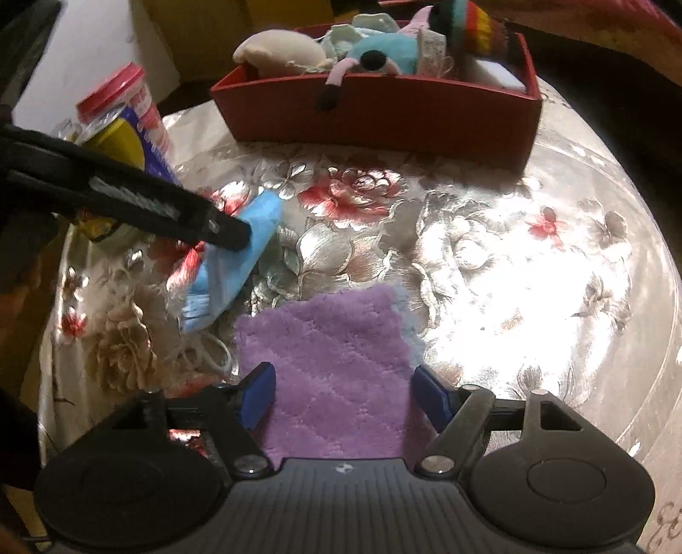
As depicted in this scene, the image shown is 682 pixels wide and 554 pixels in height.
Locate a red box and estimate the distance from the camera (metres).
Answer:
(383, 107), 0.210 metres

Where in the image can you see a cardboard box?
(171, 25)

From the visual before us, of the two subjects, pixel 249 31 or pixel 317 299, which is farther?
pixel 249 31

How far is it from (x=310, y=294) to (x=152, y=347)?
0.420 feet

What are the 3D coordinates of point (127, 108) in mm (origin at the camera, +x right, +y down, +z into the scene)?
(-181, -156, 183)

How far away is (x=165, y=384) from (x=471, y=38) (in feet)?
1.193

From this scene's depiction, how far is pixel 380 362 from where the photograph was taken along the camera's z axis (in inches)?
6.50

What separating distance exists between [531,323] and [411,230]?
0.100m

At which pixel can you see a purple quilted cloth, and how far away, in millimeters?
(336, 371), 167 millimeters

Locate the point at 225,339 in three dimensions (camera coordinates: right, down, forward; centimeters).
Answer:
(-7.8, 2.8, 19.7)

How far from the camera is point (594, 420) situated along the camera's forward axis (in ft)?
0.431

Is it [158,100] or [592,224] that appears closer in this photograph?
[592,224]

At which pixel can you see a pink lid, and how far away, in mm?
(111,89), 183 mm

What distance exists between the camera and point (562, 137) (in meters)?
0.226

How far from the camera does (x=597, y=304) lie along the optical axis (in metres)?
0.159

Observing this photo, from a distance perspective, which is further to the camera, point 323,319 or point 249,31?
point 249,31

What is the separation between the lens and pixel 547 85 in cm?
27.3

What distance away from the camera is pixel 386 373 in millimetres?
163

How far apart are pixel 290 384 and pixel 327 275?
7.5cm

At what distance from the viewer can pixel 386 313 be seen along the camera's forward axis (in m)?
0.172

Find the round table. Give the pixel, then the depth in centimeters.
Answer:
[596,277], 16.6 centimeters

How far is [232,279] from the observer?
0.179 m
